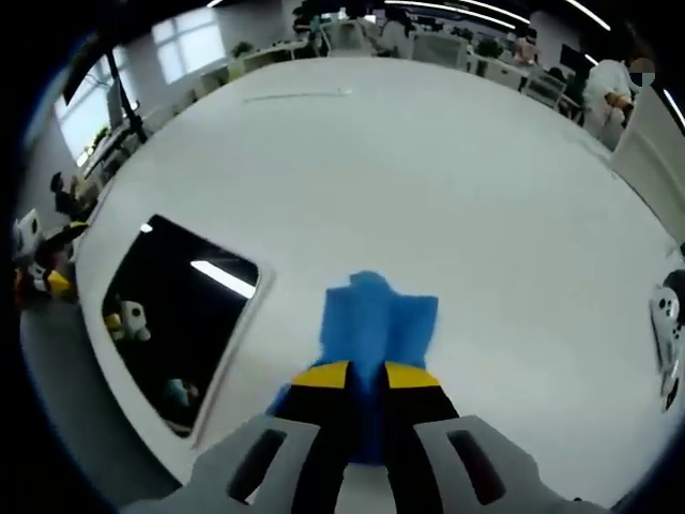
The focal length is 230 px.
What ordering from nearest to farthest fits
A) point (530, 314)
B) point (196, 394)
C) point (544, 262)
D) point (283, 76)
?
point (196, 394) < point (530, 314) < point (544, 262) < point (283, 76)

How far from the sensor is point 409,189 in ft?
0.682

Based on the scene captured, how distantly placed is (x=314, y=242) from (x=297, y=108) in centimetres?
32.0

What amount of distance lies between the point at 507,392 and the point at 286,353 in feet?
0.518

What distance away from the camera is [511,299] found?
146mm

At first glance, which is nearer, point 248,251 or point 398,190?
point 248,251

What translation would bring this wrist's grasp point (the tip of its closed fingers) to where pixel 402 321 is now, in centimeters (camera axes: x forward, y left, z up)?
(-1.0, -1.5, 2.3)

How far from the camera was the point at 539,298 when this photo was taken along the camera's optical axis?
144mm

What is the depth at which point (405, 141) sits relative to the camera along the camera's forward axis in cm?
25.6

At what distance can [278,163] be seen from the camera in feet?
0.795

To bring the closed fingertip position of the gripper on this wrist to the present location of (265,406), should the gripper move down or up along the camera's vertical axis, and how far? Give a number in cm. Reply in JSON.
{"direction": "down", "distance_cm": 3.9}

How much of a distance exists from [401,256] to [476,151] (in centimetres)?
21.1

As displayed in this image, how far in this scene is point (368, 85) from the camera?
403 millimetres

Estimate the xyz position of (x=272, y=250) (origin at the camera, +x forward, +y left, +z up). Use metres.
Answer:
(0.178, 0.068, 0.010)

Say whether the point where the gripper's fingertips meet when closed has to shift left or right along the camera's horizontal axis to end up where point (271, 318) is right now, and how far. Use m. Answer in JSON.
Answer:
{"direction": "left", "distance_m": 0.070}

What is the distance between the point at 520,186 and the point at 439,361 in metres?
0.235

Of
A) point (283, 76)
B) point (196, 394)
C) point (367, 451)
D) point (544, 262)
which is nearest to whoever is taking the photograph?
point (367, 451)

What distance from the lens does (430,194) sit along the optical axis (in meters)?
0.204

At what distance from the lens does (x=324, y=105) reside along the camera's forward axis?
1.101 feet

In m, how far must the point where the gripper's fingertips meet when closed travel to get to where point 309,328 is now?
0.046

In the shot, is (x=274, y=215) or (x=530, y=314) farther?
(x=274, y=215)

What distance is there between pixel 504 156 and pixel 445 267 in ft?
0.753

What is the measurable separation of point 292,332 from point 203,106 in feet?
2.681

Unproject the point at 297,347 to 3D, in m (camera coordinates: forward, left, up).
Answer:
(0.138, 0.038, -0.057)

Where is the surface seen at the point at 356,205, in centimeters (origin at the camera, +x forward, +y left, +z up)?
(19.9, -0.2, 5.1)

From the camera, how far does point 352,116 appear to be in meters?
0.302

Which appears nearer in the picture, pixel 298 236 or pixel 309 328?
pixel 309 328
